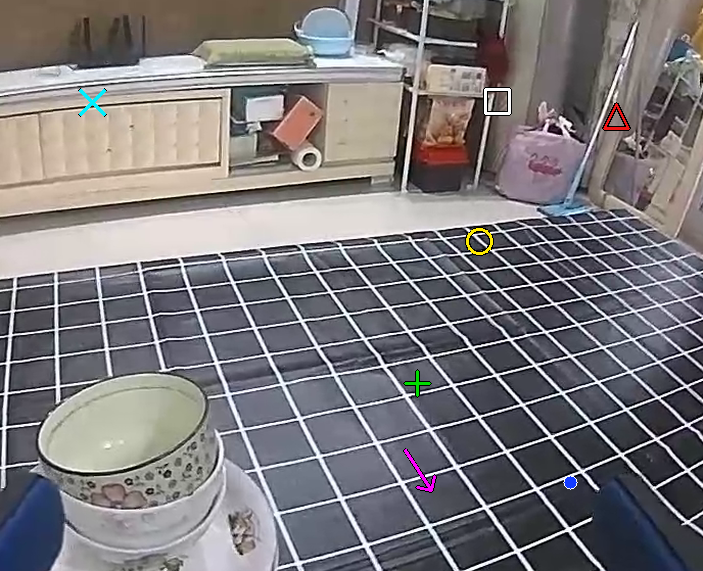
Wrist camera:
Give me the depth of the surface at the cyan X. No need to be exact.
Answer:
1610 mm.
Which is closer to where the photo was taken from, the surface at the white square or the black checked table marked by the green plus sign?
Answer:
The black checked table marked by the green plus sign.
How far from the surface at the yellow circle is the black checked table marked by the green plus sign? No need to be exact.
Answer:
340 mm.
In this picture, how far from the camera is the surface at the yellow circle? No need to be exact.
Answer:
861 mm.
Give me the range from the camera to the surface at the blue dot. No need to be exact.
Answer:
481 mm.
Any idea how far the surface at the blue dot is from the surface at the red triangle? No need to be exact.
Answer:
2067 mm.
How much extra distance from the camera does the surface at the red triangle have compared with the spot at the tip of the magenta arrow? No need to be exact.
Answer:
1725 mm.
